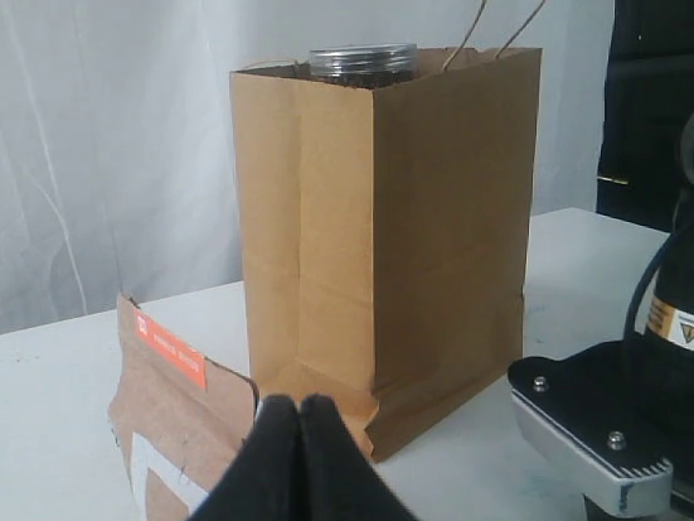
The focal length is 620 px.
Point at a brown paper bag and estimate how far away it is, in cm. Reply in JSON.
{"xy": [387, 196], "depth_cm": 35.5}
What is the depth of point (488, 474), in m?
0.427
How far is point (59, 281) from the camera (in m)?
0.809
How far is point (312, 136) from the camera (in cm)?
37.4
